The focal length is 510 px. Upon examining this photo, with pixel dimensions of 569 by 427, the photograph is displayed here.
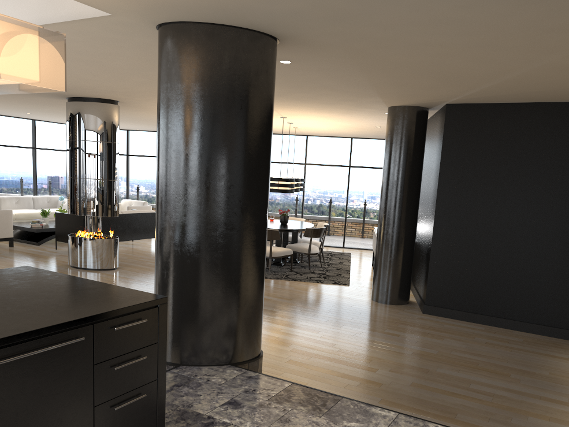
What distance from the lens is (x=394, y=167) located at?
23.2ft

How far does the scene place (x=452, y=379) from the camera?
4.47 meters

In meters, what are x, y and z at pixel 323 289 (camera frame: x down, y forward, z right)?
(1.19, 7.94, 0.61)

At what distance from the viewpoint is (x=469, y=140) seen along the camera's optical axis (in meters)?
6.44

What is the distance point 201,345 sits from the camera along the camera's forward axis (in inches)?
153

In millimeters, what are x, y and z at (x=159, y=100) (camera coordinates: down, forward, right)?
(-828, 3858, -918)

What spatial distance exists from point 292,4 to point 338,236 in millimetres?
9946

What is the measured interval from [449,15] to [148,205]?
11228 mm

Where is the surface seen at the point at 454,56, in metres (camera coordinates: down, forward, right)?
(-1.24, 4.19, 1.35)

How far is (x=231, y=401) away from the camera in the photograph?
3.29 metres

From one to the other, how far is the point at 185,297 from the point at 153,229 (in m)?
7.83

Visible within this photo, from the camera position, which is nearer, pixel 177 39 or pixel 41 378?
pixel 41 378

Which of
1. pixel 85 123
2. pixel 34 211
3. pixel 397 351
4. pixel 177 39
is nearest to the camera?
pixel 177 39

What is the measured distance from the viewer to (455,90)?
5.66 meters

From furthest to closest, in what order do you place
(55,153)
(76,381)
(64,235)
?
(55,153), (64,235), (76,381)

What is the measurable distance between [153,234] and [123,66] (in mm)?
6377

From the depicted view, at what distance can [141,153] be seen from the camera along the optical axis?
1477cm

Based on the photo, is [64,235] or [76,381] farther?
[64,235]

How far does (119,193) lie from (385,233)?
10.00 m

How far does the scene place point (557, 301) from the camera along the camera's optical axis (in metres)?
5.97

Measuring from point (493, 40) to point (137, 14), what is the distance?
2.46 m

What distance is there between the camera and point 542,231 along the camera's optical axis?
19.8ft

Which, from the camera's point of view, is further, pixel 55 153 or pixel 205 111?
pixel 55 153
